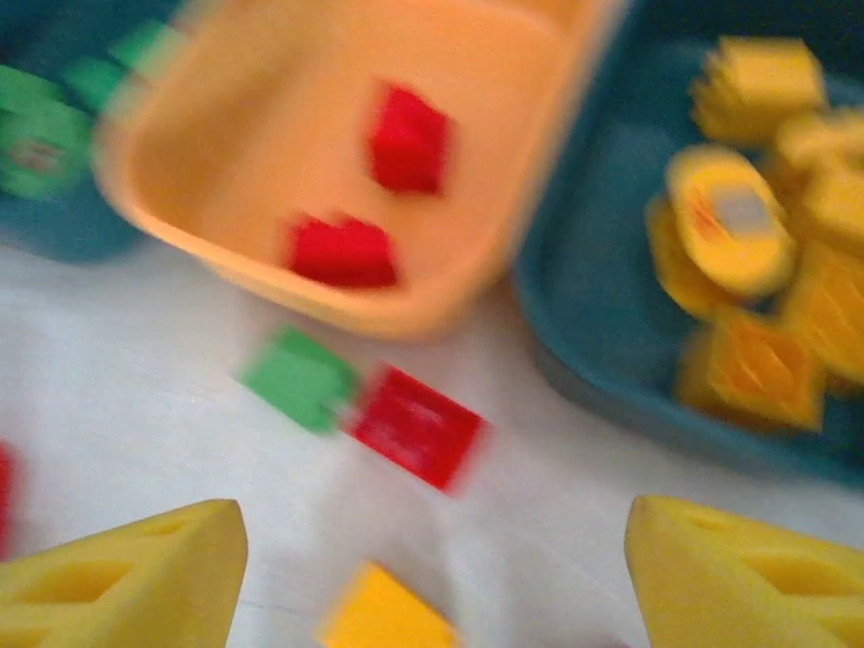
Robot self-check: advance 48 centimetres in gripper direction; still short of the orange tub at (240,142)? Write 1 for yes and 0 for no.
0

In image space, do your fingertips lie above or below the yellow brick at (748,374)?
below

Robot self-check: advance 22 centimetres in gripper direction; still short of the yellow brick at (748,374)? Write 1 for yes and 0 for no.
0

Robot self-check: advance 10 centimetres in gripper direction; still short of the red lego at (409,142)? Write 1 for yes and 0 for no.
1

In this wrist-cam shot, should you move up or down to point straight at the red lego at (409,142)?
up

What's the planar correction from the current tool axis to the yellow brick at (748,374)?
11.2 centimetres to the right, 2.5 centimetres down

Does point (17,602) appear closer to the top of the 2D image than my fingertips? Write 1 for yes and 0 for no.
0

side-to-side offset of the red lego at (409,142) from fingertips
0.9 centimetres to the left

